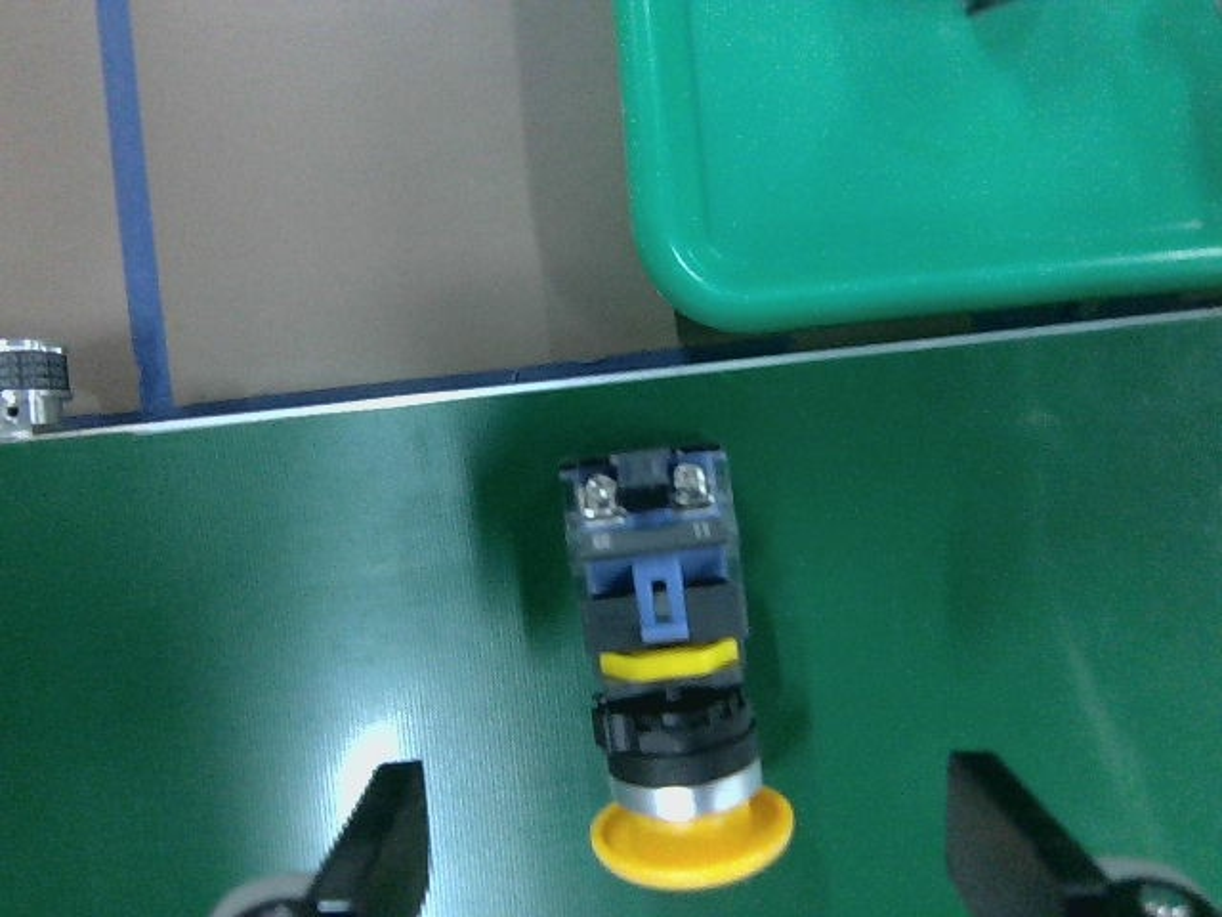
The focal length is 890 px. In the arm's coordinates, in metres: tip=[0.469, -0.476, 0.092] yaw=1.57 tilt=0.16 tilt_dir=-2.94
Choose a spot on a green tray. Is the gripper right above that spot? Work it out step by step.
Green tray: pixel (846, 161)
Going straight down, the gripper lands at: (679, 773)
Error right in the image ≈ 0.054 m
Error up in the image ≈ 0.144 m
Image right, in the arm's axes = (cos(yaw), sin(yaw)) = (cos(1.57), sin(1.57)) = (0.001, 1.000)
Image up, in the arm's axes = (-sin(yaw), cos(yaw)) = (-1.000, 0.001)
Move = error right × image right + error up × image up = 0.054 × (0.001, 1.000) + 0.144 × (-1.000, 0.001) = (-0.144, 0.054) m
New position = tip + move = (0.469, -0.476) + (-0.144, 0.054) = (0.325, -0.422) m
Length of the move = √((-0.144)² + 0.054²) = 0.154 m
Lined up (within 0.02 m)? 0.154 ≥ 0.02, so no
